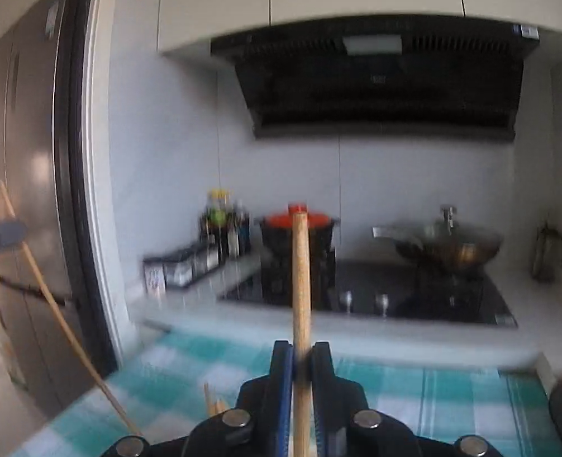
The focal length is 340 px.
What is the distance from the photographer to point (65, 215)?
0.829 metres

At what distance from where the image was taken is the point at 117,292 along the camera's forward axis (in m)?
0.857

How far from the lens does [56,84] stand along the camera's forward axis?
0.781 meters

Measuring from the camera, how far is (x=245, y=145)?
4.311ft

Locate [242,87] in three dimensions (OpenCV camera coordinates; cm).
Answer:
(-13.0, -47.0, 107.5)

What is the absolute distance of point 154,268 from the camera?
917mm

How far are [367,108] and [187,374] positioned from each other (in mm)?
899

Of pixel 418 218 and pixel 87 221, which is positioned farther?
pixel 418 218

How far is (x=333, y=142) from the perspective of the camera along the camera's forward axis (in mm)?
1199

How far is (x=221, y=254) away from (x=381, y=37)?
0.875 m

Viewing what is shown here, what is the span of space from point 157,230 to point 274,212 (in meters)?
0.471

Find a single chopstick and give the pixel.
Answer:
(300, 276)

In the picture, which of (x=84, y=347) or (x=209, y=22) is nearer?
(x=209, y=22)

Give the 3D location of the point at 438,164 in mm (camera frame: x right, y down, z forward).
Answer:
(536, -227, 1078)

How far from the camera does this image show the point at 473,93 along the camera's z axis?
2.807 ft

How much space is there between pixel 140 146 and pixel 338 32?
0.633 meters

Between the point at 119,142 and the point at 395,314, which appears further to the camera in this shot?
the point at 119,142

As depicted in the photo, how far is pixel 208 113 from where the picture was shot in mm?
1260
